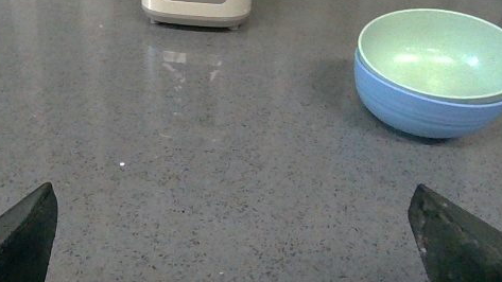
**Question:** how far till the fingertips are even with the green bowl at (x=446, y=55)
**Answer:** roughly 31.9 centimetres

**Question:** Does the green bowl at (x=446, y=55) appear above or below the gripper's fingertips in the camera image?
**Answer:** above

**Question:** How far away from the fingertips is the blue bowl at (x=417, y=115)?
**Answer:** roughly 31.1 centimetres

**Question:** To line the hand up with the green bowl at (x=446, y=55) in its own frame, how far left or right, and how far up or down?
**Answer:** 25.2 centimetres right; 9.5 centimetres down

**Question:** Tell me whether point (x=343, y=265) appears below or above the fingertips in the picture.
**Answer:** below

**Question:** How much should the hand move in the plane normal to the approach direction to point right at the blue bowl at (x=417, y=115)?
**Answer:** 18.3 centimetres right; 11.1 centimetres down

